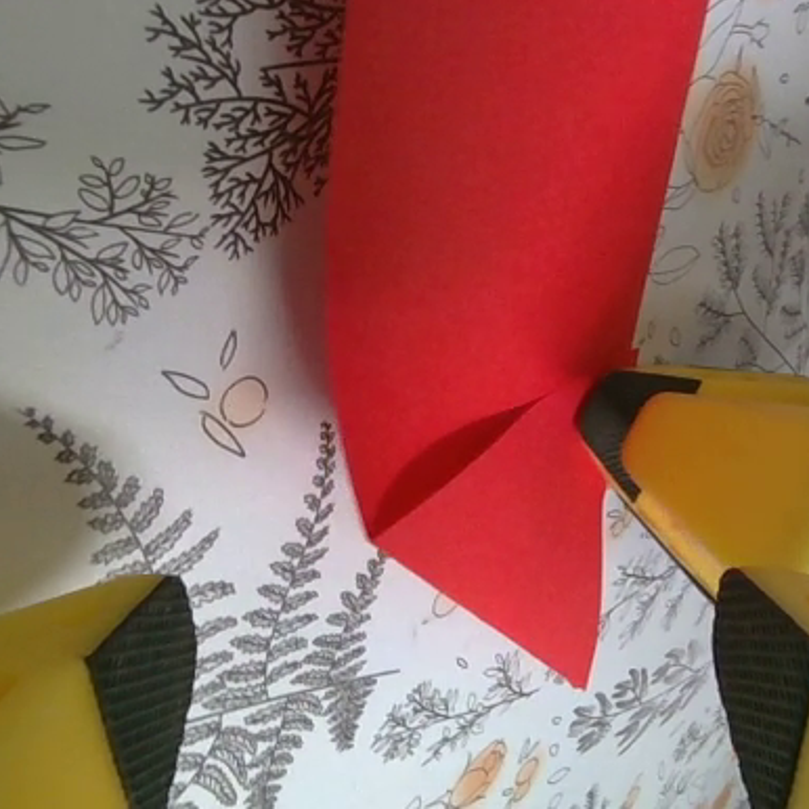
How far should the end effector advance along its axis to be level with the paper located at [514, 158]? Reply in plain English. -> Counting only the direction the gripper points, the paper located at [514, 158] is ahead of the jaw tips by 4.9 centimeters.
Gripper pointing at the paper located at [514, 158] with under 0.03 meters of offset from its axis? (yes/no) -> No
